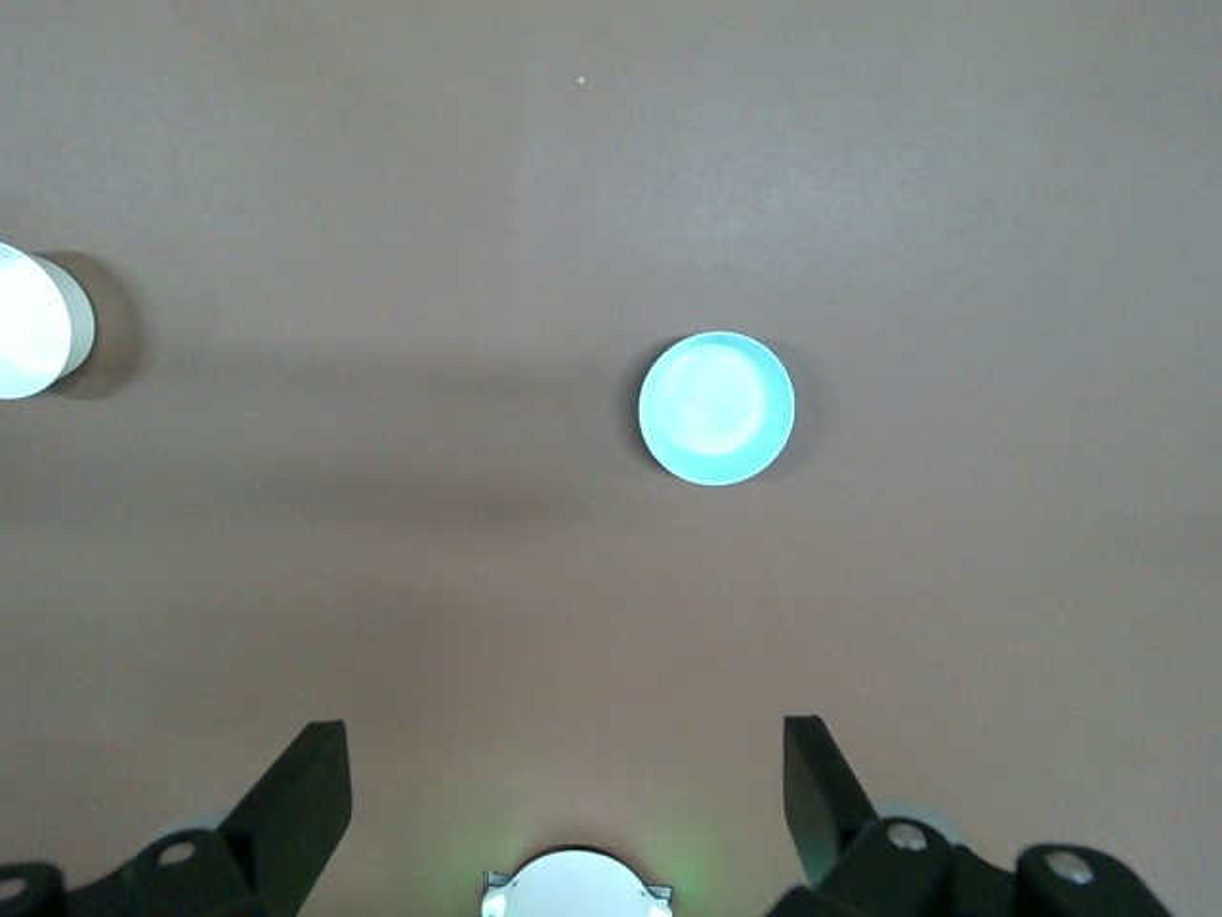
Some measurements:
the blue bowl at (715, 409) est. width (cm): 12.1
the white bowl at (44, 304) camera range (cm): 55.1
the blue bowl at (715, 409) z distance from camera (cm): 60.3
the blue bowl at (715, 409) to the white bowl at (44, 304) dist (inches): 20.4
